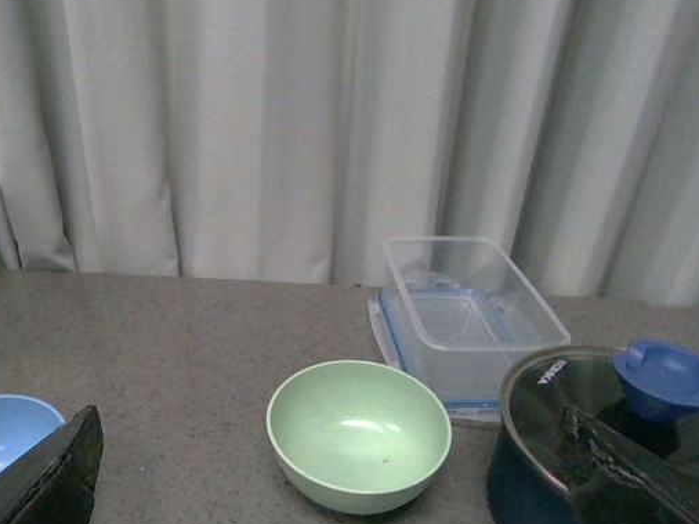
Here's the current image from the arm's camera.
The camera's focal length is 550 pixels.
In the wrist cam view, is the green bowl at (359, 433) up or down from where the gripper points, and by how much? Report lengths in metres.
=> Should be 0.252m down.
Is the green bowl further left than the gripper is?
=> nope
Would the gripper still be short of the green bowl after advancing 0.3m in the direction it points?
=> nope
